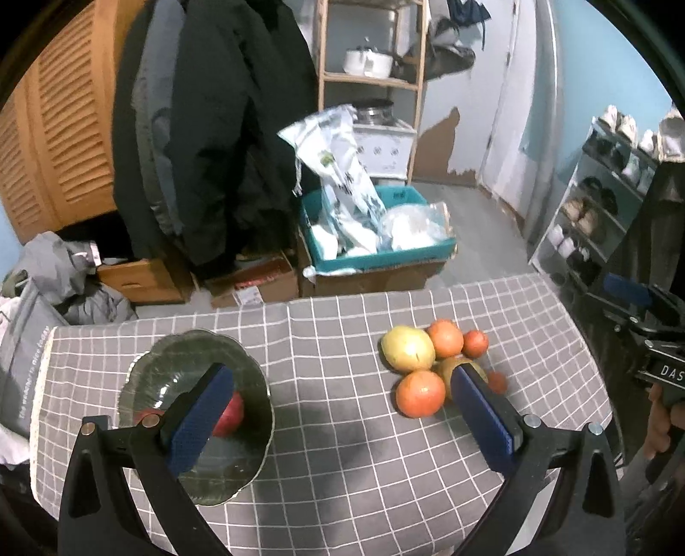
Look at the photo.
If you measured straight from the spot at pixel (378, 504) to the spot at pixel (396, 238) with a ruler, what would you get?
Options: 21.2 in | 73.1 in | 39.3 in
21.2 in
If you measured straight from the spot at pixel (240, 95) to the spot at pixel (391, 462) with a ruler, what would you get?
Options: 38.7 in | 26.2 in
26.2 in
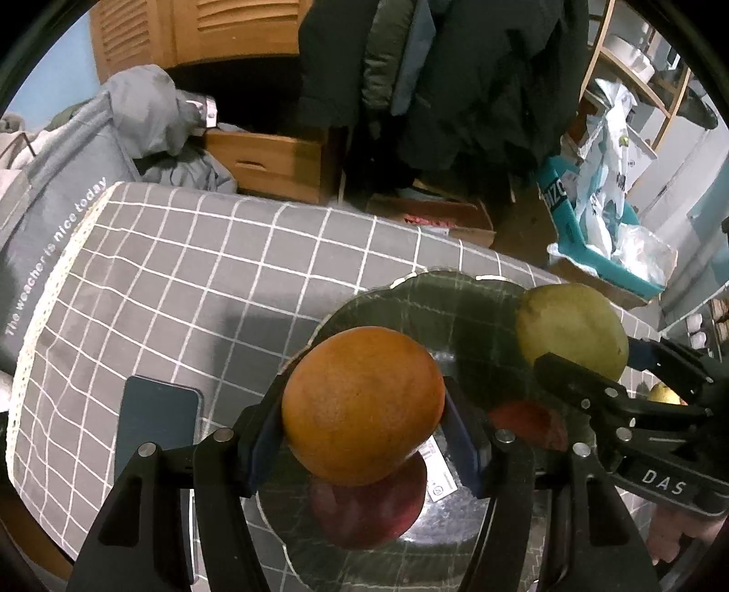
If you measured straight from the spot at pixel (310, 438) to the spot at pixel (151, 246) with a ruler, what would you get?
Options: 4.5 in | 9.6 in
9.6 in
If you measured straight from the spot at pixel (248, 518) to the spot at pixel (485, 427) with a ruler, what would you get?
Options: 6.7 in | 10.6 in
6.7 in
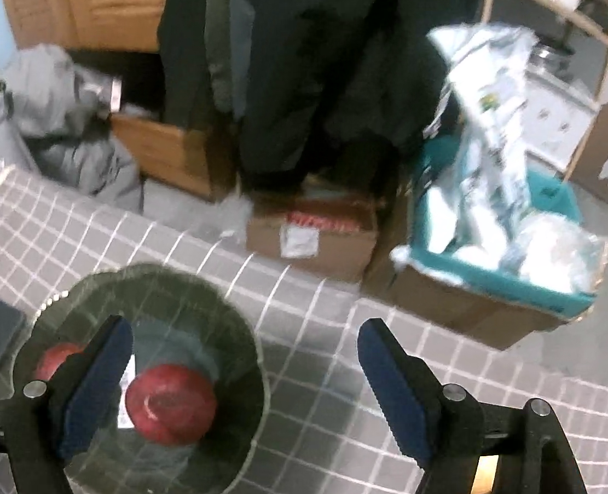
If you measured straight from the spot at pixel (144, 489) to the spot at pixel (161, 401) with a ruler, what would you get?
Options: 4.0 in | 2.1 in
4.0 in
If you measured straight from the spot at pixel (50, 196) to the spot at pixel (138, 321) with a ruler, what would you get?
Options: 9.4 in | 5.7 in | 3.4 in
9.4 in
